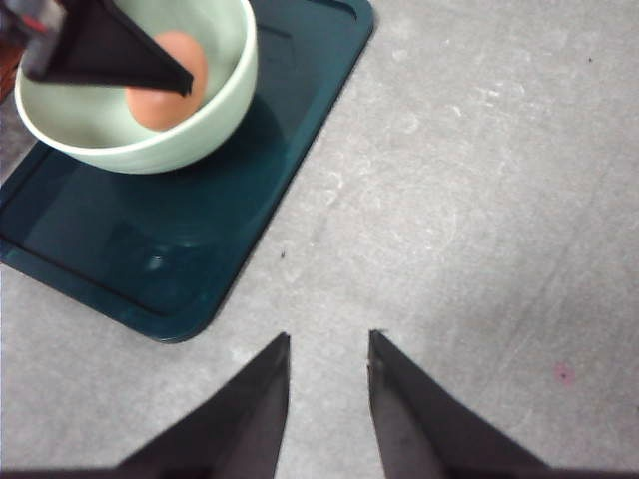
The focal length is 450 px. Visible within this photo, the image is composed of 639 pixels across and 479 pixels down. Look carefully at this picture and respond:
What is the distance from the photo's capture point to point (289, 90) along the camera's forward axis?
301mm

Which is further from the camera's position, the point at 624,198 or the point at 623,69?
the point at 623,69

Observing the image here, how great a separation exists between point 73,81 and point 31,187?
115 millimetres

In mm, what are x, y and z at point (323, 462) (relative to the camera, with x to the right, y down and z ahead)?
(-2, 108, 218)

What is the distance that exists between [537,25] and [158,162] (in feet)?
0.878

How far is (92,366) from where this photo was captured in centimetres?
24.3

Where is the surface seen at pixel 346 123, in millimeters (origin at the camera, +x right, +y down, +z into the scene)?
(12, -74, 292)

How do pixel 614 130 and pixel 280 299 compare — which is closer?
pixel 280 299

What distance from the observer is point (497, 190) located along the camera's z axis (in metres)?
0.267

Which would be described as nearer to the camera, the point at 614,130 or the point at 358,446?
the point at 358,446

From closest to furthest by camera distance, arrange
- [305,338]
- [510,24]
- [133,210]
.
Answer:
[305,338] < [133,210] < [510,24]

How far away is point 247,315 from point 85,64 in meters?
0.144

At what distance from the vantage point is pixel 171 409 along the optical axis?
0.760 feet

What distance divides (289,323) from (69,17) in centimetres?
17.4

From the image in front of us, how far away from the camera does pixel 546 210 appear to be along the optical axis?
26.0cm

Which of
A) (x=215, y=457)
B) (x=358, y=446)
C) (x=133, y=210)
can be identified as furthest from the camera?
(x=133, y=210)

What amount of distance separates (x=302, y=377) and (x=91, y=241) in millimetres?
148

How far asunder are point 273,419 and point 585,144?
0.262m

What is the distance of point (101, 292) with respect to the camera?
25.1 centimetres

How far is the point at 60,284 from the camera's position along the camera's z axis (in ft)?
0.835

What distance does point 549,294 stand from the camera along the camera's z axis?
0.241 m

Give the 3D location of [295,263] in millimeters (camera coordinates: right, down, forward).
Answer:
(-19, 15, 258)

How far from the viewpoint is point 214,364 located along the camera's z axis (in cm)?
23.9
